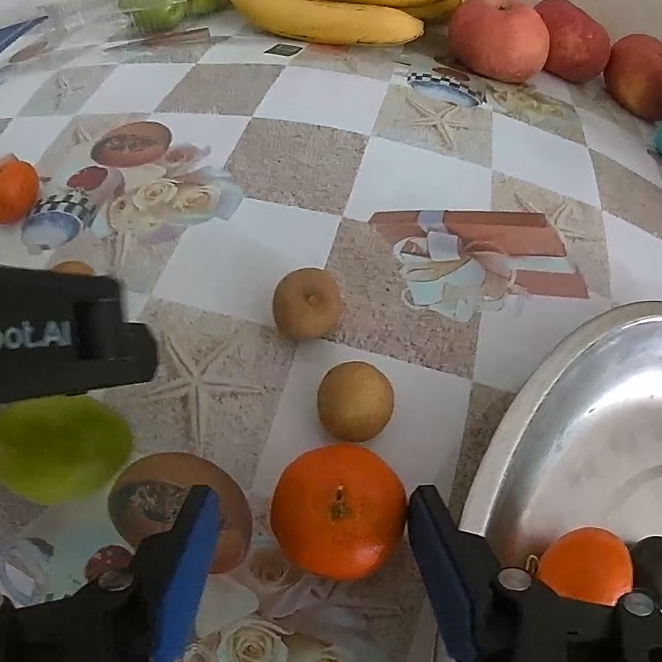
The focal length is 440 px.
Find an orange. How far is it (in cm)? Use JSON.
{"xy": [337, 503], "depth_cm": 11.3}
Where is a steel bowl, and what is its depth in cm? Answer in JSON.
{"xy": [653, 422], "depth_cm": 14.8}
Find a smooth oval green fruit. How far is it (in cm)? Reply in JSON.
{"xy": [61, 447], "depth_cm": 13.2}
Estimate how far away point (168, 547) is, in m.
0.085
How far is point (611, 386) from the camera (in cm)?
14.5
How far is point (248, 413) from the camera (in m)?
0.156
